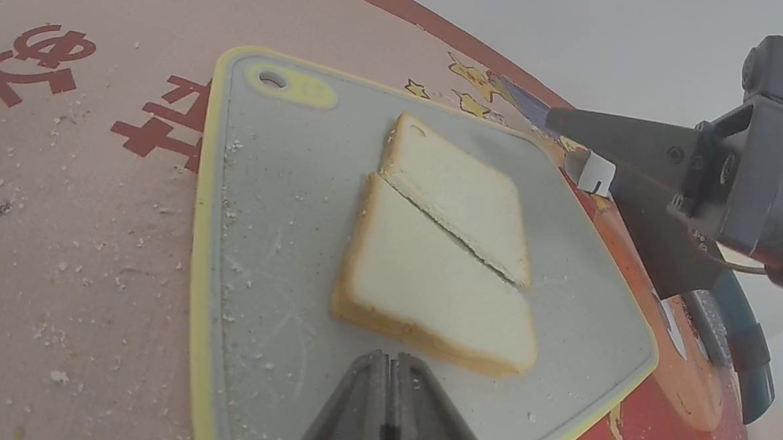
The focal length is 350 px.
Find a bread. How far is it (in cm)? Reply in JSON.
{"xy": [468, 197], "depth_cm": 15.6}
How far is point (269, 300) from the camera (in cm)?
9.4
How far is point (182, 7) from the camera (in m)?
0.167
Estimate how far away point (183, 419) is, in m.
0.064
